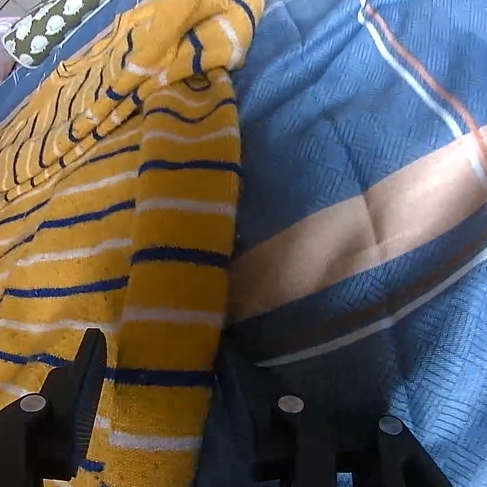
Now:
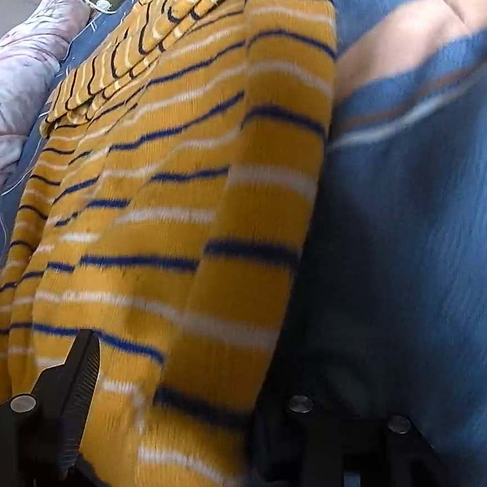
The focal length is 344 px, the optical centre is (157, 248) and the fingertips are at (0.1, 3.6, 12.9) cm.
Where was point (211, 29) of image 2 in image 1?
[109, 166]
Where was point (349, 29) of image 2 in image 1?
[250, 224]
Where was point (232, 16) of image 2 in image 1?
[131, 152]
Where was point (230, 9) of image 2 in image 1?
[132, 139]
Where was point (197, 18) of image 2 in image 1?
[99, 139]
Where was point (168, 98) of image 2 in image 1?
[59, 247]
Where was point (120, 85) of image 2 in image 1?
[22, 191]
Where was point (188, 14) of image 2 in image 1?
[89, 134]
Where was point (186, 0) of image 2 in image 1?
[87, 121]
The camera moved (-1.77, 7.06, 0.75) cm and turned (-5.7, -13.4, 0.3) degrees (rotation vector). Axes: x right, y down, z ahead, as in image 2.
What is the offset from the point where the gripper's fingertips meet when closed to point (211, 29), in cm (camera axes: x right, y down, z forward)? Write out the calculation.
Same point in image 1: (109, 166)
Lens distortion: too large to triangulate
Estimated depth ≈ 17.3 cm
Right of the camera ≈ 3.2 cm
Down from the camera ≈ -13.1 cm
From the fingertips = (right, down, depth) - fingertips = (3.2, -13.1, 17.3) - (0.1, 3.6, 12.9) = (3.1, -16.7, 4.4) cm
Between the fingers? no
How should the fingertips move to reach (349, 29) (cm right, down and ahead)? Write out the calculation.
Same point in image 1: (250, 224)
Lens distortion: too large to triangulate
Estimated depth ≈ 11.0 cm
Right of the camera ≈ 8.4 cm
Down from the camera ≈ -9.6 cm
From the fingertips = (right, down, depth) - fingertips = (8.4, -9.6, 11.0) - (0.1, 3.6, 12.9) = (8.3, -13.2, -1.9) cm
Between the fingers? no
